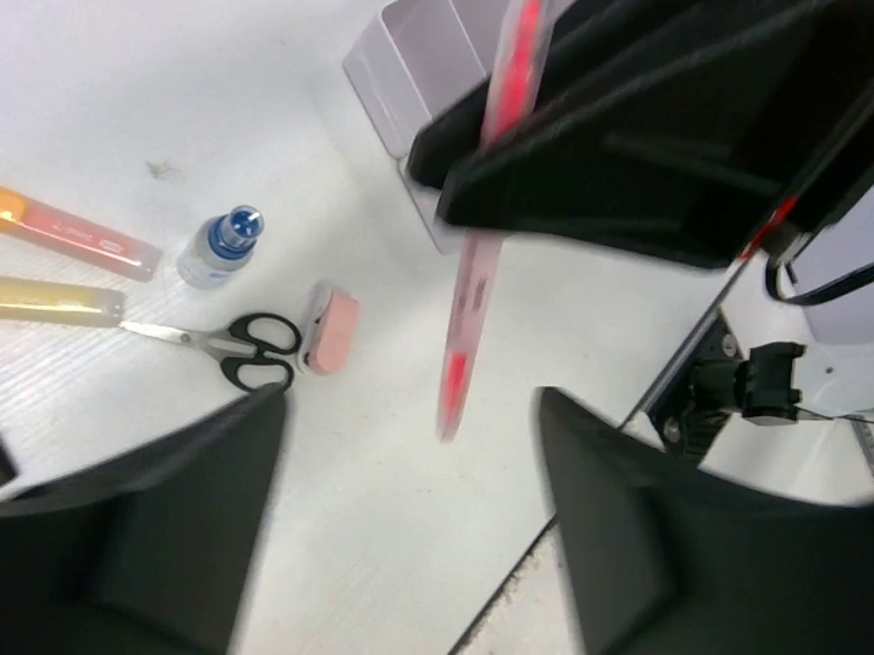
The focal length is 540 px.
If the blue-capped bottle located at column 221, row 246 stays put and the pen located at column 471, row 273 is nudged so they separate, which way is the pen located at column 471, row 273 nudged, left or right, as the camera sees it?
Right.

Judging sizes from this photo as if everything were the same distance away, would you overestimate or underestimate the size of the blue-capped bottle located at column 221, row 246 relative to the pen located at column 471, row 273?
Underestimate.

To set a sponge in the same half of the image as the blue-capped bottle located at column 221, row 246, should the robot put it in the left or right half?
Left.

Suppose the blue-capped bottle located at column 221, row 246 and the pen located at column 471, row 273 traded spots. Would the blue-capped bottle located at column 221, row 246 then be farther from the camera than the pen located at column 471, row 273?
No.

